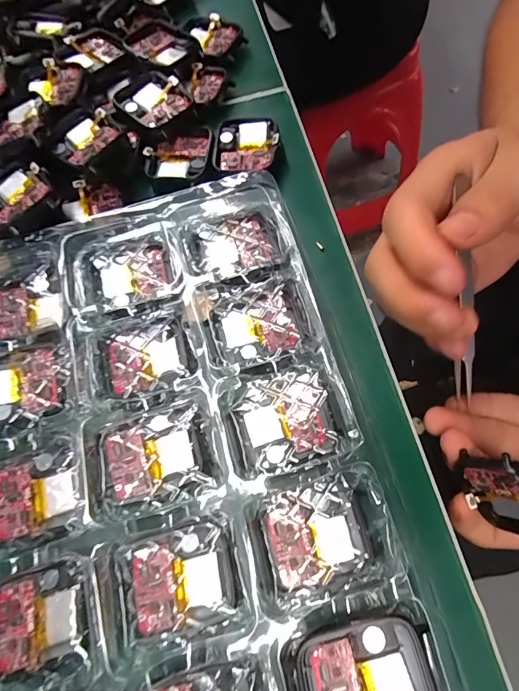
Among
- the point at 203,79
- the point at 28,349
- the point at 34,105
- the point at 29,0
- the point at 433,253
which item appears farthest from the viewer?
the point at 29,0

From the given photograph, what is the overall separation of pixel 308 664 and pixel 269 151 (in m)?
0.251

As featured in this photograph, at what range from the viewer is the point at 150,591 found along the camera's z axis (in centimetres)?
15.9

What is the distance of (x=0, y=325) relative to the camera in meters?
0.226

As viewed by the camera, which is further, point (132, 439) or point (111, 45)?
point (111, 45)

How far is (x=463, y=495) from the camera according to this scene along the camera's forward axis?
19.1 centimetres

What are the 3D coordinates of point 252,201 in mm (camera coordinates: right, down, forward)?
(-2, -75, 227)

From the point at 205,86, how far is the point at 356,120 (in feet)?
2.195

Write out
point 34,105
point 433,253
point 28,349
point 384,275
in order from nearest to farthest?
point 433,253
point 384,275
point 28,349
point 34,105

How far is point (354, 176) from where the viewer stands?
1.222m

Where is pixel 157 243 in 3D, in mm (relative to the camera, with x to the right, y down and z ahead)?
(-52, -52, 230)

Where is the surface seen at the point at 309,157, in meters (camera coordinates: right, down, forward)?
(0.032, -0.113, 0.261)

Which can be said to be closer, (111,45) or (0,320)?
(0,320)

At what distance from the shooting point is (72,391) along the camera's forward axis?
0.640ft

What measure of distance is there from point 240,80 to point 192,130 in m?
0.056

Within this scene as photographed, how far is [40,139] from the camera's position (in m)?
0.242

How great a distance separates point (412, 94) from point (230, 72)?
27.22 inches

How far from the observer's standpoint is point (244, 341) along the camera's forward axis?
20.2 centimetres

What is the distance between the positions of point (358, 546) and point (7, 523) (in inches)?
5.76

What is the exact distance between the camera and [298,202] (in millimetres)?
249

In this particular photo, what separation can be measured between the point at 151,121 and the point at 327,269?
14.0 cm

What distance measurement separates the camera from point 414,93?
828 mm
